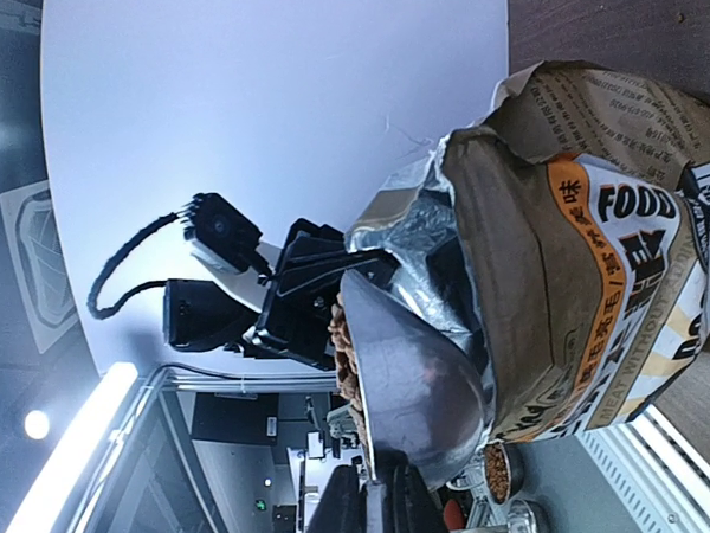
Relative to the camera, point (339,507) sits at a depth of 0.071 metres.
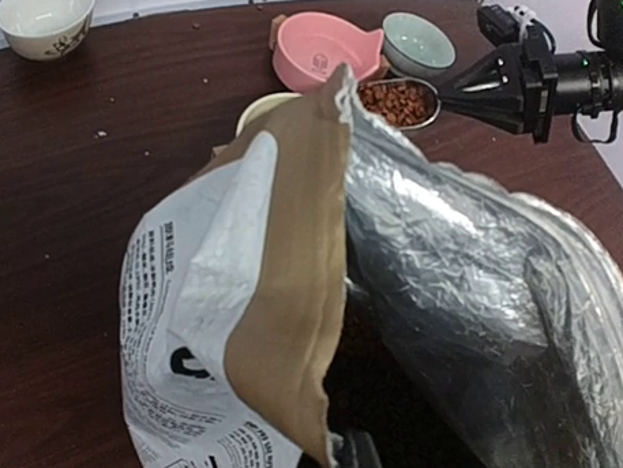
Relative to the camera, point (608,60) sits at a depth of 0.317 metres.
